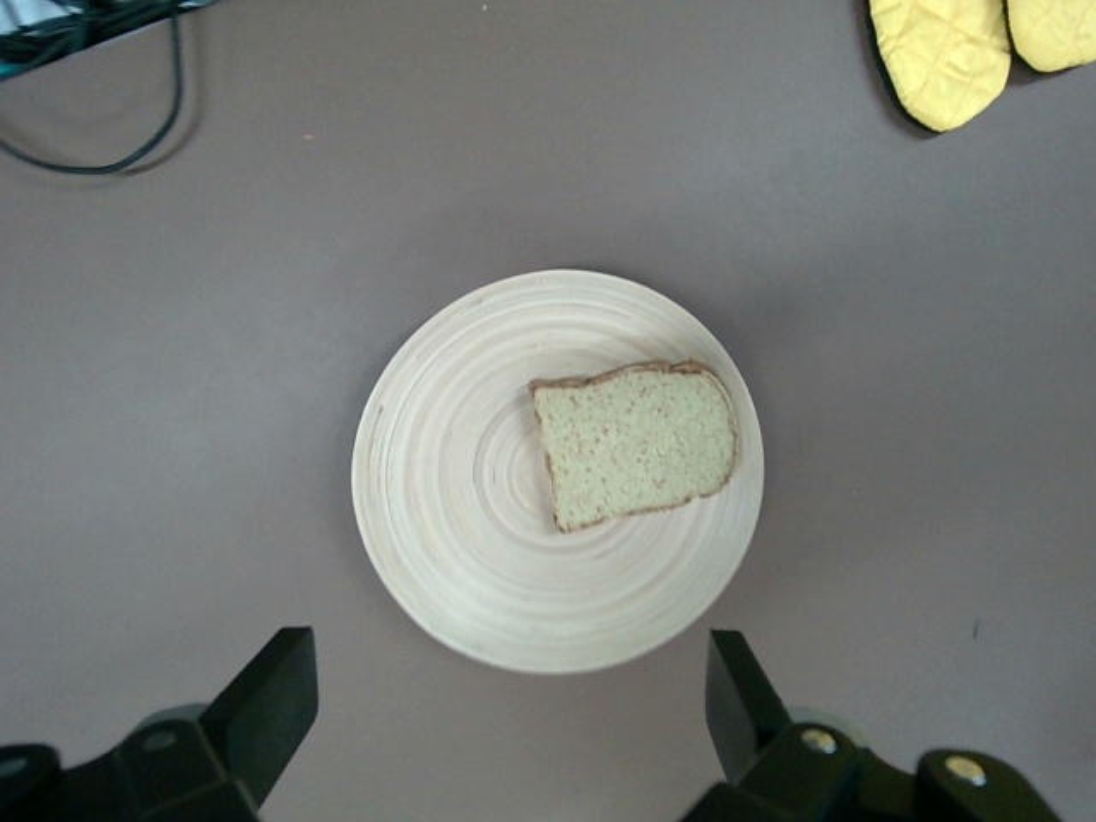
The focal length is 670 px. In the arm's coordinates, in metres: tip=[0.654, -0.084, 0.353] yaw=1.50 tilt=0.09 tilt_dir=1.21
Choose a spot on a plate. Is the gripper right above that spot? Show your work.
Plate: at (519, 595)
Where the gripper would land: (499, 451)
Error right in the image ~ 0.013 m
Error up in the image ~ -0.112 m
Image right, in the arm's axes = (cos(yaw), sin(yaw)) = (cos(1.50), sin(1.50)) = (0.071, 0.997)
Image up, in the arm's axes = (-sin(yaw), cos(yaw)) = (-0.997, 0.071)
Move = error right * image right + error up * image up = 0.013 * (0.071, 0.997) + (-0.112) * (-0.997, 0.071) = (0.113, 0.005) m
Target = tip + move = (0.654, -0.084) + (0.113, 0.005) = (0.767, -0.079) m
Distance to move = sqrt(0.113**2 + 0.005**2) = 0.113 m
Lined up (within 0.02 m)? 0.113 >= 0.02, so no
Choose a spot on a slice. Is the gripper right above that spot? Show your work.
Slice: at (637, 437)
Where the gripper would land: (499, 451)
Error right in the image ~ 0.100 m
Error up in the image ~ 0.011 m
Image right, in the arm's axes = (cos(yaw), sin(yaw)) = (cos(1.50), sin(1.50)) = (0.071, 0.997)
Image up, in the arm's axes = (-sin(yaw), cos(yaw)) = (-0.997, 0.071)
Move = error right * image right + error up * image up = 0.100 * (0.071, 0.997) + 0.011 * (-0.997, 0.071) = (-0.004, 0.100) m
Target = tip + move = (0.654, -0.084) + (-0.004, 0.100) = (0.650, 0.016) m
Distance to move = sqrt((-0.004)**2 + 0.100**2) = 0.100 m
Lined up (within 0.02 m)? 0.100 >= 0.02, so no
